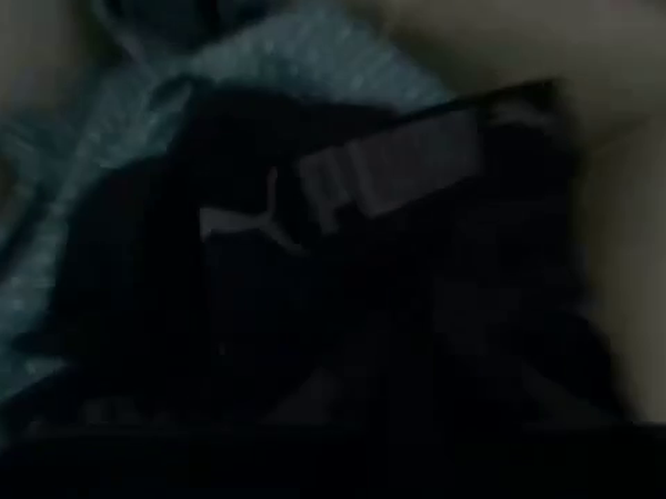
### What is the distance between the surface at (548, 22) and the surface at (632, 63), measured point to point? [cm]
About 3.7cm.

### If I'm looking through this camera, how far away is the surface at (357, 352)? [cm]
About 8.2cm.

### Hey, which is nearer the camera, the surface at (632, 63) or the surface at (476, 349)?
The surface at (476, 349).

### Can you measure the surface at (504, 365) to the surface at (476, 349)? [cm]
About 0.7cm.

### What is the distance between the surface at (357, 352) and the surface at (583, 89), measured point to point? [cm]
About 16.9cm.

